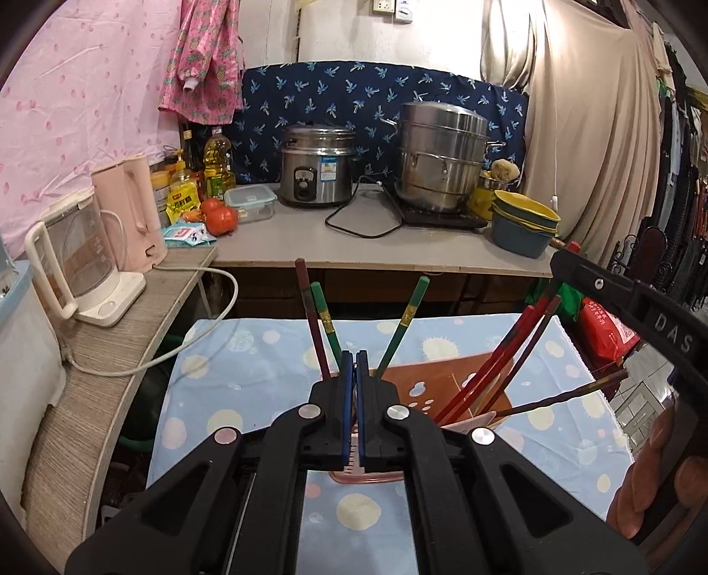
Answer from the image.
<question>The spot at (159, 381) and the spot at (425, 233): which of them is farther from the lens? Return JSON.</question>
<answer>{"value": "spot at (425, 233)"}</answer>
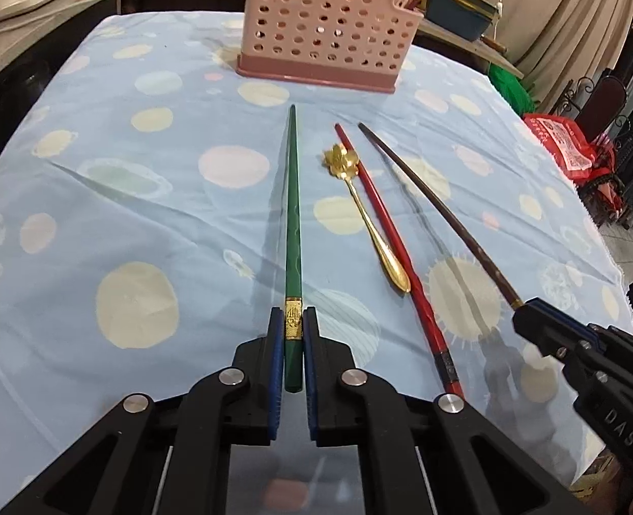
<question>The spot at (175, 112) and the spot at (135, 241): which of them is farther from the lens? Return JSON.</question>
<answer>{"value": "spot at (175, 112)"}</answer>
